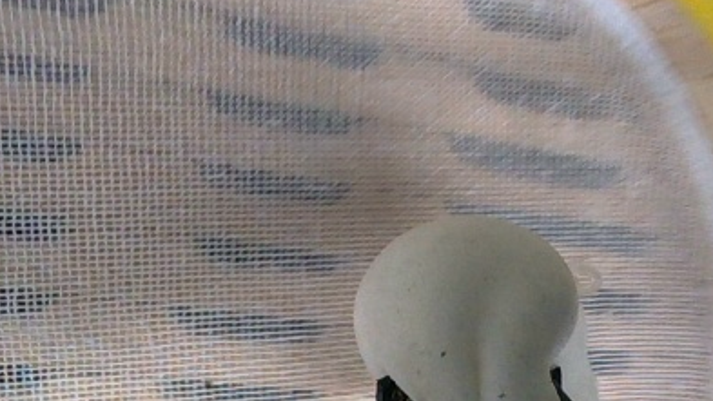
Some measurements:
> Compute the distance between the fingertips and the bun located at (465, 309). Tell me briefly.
Estimated at 22 mm.
